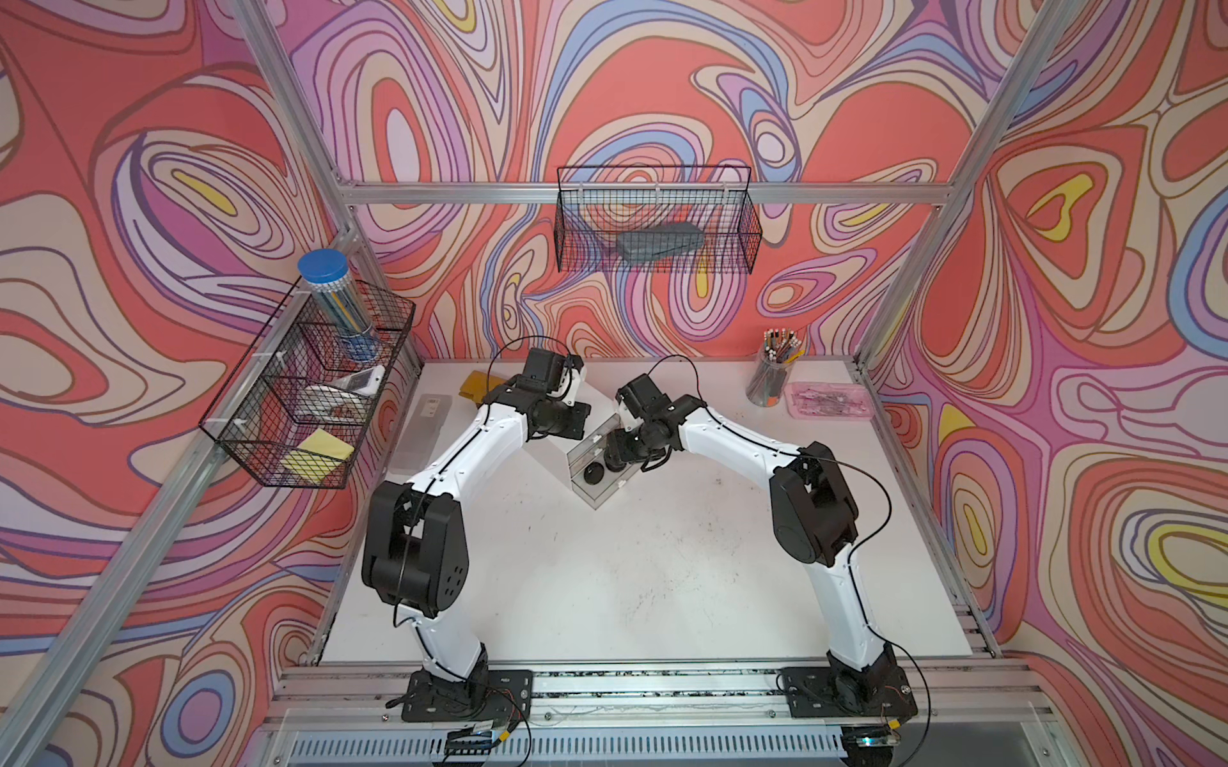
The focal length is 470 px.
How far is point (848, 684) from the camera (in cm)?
65.4
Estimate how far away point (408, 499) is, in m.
0.497
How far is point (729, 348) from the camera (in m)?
1.211
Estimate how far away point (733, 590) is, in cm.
86.6
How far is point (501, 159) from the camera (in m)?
0.889
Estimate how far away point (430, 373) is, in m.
1.236
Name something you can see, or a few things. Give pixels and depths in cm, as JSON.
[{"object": "yellow sticky notes", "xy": [320, 454], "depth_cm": 63.7}, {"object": "dark object in back basket", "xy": [674, 236], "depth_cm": 89.2}, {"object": "pink transparent pencil case", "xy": [805, 401], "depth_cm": 113.3}, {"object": "blue lid pencil jar", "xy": [327, 273], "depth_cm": 71.1}, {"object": "clear plastic box", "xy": [432, 410], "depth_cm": 109.0}, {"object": "mesh pen holder cup", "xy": [768, 381], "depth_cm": 108.4}]
